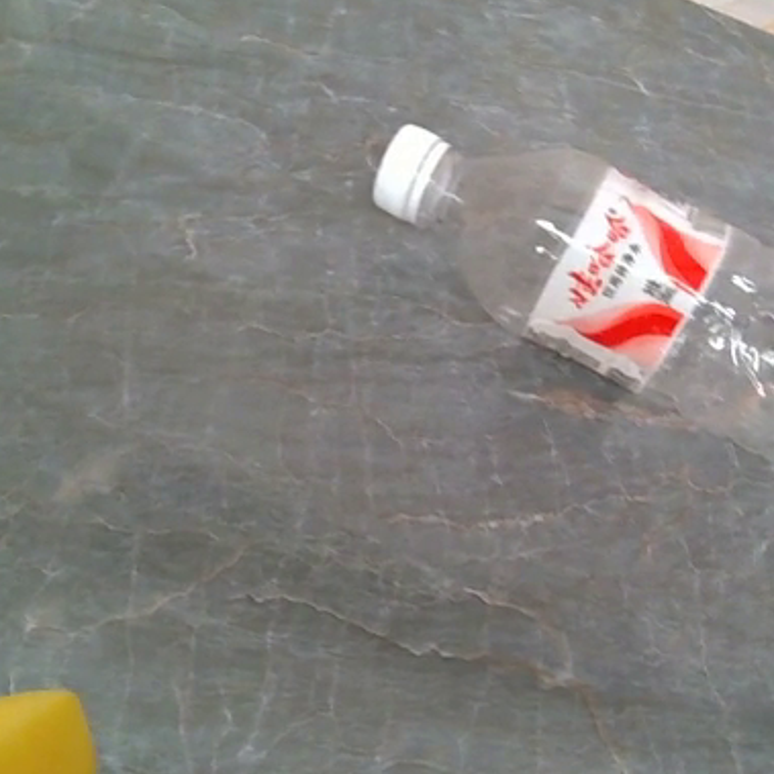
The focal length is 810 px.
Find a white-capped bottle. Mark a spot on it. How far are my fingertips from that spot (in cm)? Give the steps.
Where the fingertips would meet: pixel (488, 734), depth ≈ 9.4 cm
White-capped bottle: pixel (636, 282), depth ≈ 26.0 cm
Ahead = object depth - fingertip depth = 26.0 - 9.4 = 16.6 cm
Right of the fingertips ≈ 5.0 cm
Down from the fingertips ≈ -8.5 cm
Total distance = √(ahead² + right² + down²) = √(16.6² + 5.0² + (-8.5)²) = 19.3 cm
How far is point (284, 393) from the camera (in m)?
0.27
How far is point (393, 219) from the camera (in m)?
0.33
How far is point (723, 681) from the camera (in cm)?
25.8
